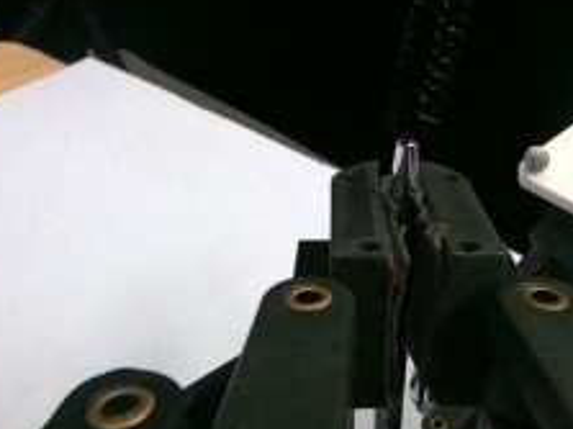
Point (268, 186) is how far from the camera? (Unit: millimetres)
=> 470 mm
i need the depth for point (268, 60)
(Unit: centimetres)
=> 122.7 cm
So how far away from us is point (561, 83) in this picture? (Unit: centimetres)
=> 93.9 cm
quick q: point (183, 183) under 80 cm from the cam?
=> yep
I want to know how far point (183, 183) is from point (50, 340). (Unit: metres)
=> 0.165 m
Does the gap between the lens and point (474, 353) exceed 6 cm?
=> yep
